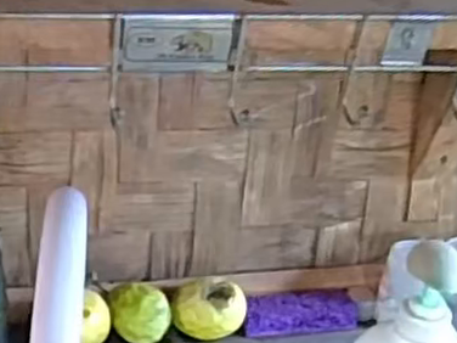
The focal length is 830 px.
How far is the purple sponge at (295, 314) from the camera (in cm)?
69.2
